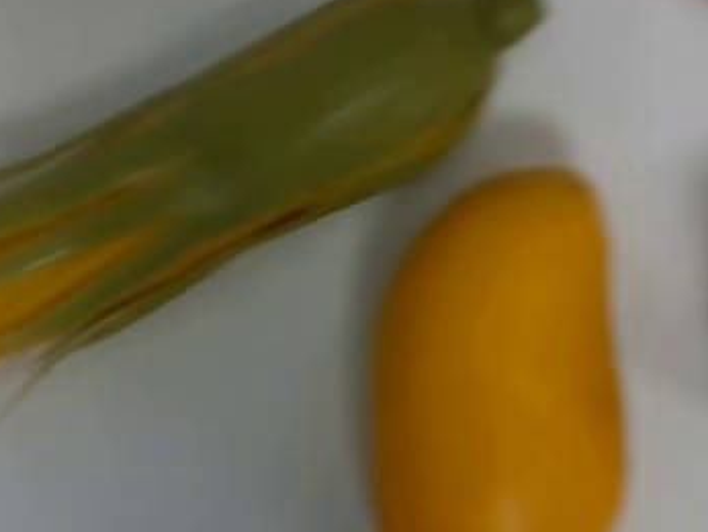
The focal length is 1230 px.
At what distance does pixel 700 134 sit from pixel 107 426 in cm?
18.3

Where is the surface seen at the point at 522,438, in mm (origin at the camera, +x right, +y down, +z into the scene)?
(40, 41, 291)

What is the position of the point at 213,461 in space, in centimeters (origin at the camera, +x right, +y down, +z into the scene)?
(-4.0, 5.5, 34.4)

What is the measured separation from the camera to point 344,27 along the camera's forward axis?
30.7 cm

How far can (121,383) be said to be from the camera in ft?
1.13

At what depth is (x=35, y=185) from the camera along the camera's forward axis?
1.028 ft

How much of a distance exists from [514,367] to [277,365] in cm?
8.0

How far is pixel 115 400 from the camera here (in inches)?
13.57

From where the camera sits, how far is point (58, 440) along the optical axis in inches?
13.57

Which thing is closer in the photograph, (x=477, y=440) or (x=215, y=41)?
(x=477, y=440)

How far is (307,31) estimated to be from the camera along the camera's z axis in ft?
1.02

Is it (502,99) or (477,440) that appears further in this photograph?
(502,99)

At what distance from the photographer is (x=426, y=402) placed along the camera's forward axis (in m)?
0.29

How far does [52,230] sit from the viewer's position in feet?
1.01

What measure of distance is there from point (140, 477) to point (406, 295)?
0.10m

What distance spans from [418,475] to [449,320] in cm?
3.8

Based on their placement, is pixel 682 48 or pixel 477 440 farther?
pixel 682 48

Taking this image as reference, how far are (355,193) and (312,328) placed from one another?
0.05 m

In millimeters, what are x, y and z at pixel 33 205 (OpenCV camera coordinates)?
(-81, -15, 310)

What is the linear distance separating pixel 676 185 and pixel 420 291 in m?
0.09

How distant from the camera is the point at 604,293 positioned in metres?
0.31
